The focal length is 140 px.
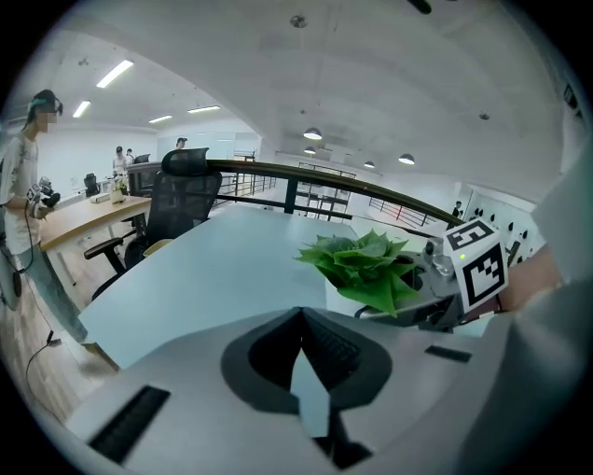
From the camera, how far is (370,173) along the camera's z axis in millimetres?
6657

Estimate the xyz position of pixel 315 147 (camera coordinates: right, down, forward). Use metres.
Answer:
(0.924, -4.350, 6.119)

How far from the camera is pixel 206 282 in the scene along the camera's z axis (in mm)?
248

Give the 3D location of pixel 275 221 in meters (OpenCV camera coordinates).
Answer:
(-0.096, -0.073, 0.638)

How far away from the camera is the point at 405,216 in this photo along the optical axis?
15.847 ft

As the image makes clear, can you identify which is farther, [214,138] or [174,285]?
[214,138]

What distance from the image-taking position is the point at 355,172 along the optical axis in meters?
6.74

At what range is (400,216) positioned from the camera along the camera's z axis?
16.698ft

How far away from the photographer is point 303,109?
3.66m

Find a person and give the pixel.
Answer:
(27, 184)

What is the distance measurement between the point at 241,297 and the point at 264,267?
0.10 m

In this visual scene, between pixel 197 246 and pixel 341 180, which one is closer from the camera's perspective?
pixel 197 246

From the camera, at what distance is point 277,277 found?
0.31m

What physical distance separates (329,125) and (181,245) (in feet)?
20.05

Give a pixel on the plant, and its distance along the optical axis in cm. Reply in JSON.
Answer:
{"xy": [367, 263], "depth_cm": 15.8}

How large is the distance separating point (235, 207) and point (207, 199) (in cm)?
15.7

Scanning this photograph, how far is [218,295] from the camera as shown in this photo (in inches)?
8.98

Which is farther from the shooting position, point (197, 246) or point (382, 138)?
point (382, 138)

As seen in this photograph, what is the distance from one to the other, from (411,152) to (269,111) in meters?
5.38
